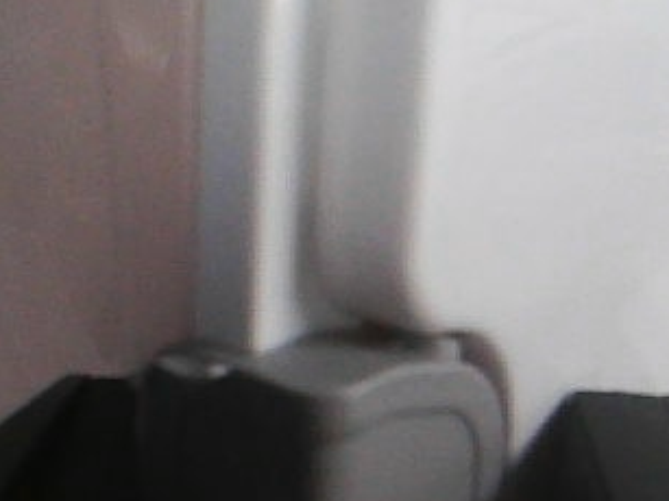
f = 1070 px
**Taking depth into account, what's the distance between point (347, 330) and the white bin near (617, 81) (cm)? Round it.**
It's about 4 centimetres.

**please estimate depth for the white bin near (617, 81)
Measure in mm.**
I'd estimate 106 millimetres.

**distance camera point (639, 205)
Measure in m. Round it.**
0.12 metres or so.

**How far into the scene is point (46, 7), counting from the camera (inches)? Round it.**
Point (46, 7) sits about 4 inches away.

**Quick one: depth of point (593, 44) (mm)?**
Close to 102 millimetres.

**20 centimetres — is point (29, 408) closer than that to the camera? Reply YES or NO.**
YES

